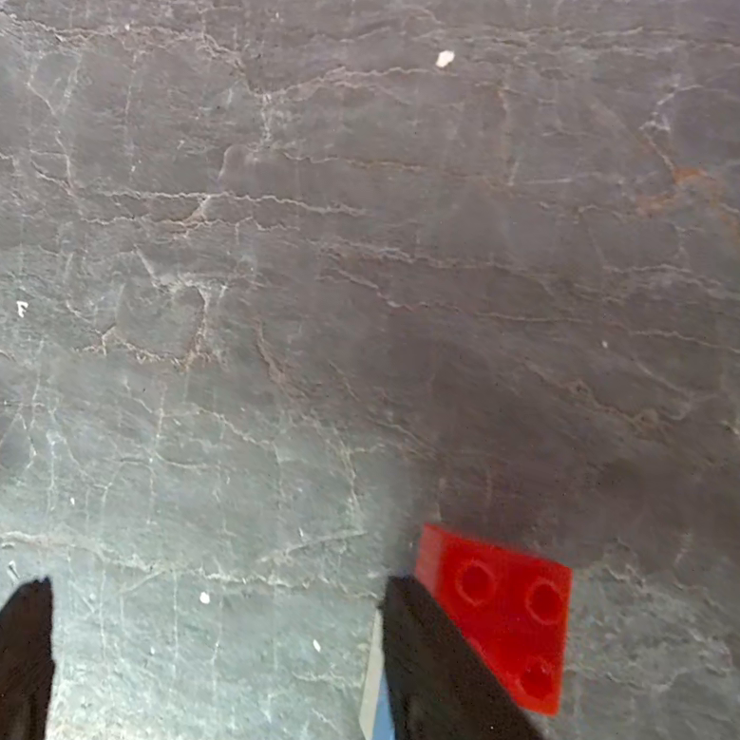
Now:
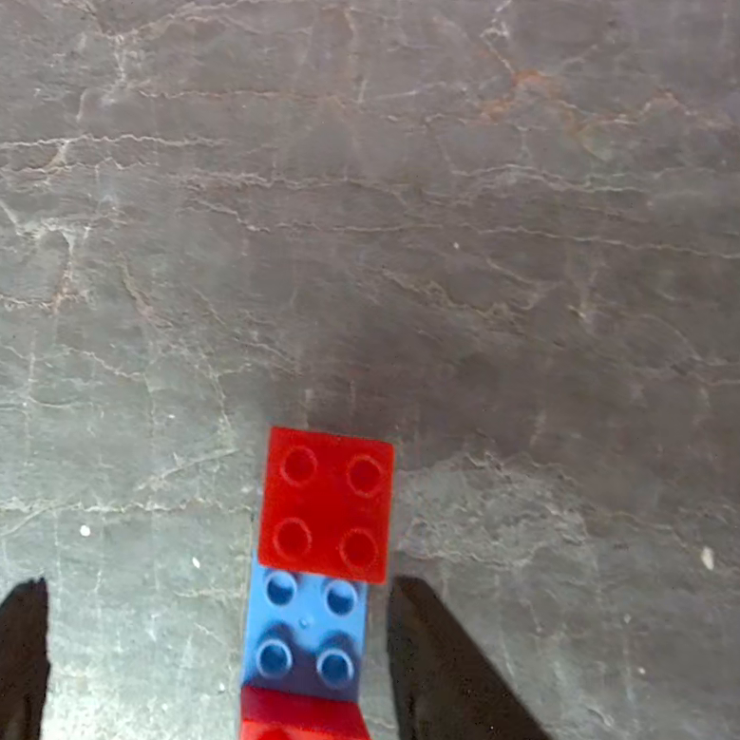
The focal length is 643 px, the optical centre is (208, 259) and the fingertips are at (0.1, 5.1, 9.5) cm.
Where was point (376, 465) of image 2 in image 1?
[557, 592]
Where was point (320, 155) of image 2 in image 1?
[466, 236]
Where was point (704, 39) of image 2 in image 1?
out of view
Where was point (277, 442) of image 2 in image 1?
[442, 547]
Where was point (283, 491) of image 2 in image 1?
[457, 607]
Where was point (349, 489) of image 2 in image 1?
[528, 615]
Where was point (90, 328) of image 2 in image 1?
[221, 389]
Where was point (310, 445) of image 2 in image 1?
[485, 561]
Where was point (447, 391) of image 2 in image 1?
[589, 497]
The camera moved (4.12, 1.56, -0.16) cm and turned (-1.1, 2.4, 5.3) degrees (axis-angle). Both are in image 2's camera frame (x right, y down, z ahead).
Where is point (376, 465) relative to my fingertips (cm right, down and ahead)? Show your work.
In image 1: (557, 592)
Lens distortion: small
Corrected for the turn = (557, 592) rotated by (1.1, -2.4, -5.3) degrees = (547, 538)
Disparity in x = 547 - 376 = 171 px
Pixels from centre = 547 - 208 = 339 px
Depth = (focal length * move right - pixels from centre * move ahead) / disparity = (643 * 4.12 - 339 * (-0.16)) / 171 = (2649.16 - (-54.24)) / 171 = 2703.4 / 171 = 15.8 cm
Right of the camera: about 4.1 cm
Down from the camera: about 4.7 cm
From the fingertips = (right, down, depth) - fingertips = (4.1, 4.7, 15.8) - (0.1, 5.1, 9.5) = (4.0, -0.4, 6.3) cm
Between the fingers? no
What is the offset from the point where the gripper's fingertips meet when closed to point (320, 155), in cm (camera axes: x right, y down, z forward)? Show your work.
In image 1: (466, 236)
Lens distortion: small
Corrected for the turn = (466, 236) rotated by (1.1, -2.4, -5.3) degrees = (432, 202)
Disparity in x = 432 - 320 = 112 px
Pixels from centre = 432 - 208 = 224 px
Depth = (focal length * move right - pixels from centre * move ahead) / disparity = (643 * 4.12 - 224 * (-0.16)) / 112 = (2649.16 - (-35.84)) / 112 = 2685 / 112 = 24.0 cm
Right of the camera: about 4.2 cm
Down from the camera: about -3.6 cm
From the fingertips = (right, down, depth) - fingertips = (4.2, -3.6, 24.0) - (0.1, 5.1, 9.5) = (4.1, -8.7, 14.5) cm
Between the fingers? no
